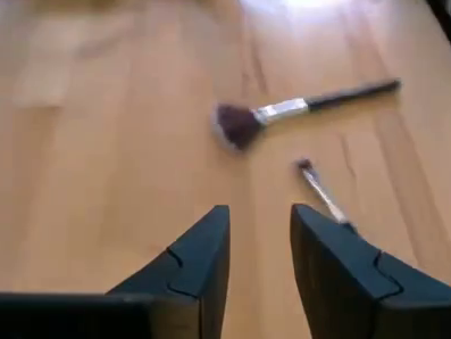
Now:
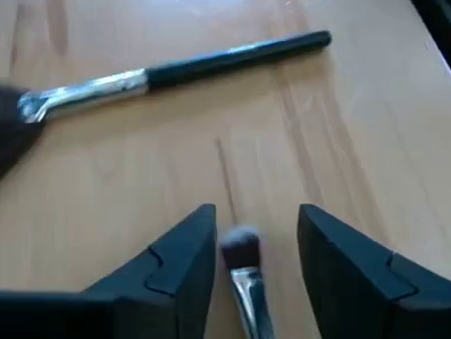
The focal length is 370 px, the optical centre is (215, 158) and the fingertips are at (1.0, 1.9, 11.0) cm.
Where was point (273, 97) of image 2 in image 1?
[368, 115]
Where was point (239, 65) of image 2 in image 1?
[351, 98]
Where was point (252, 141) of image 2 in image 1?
[359, 136]
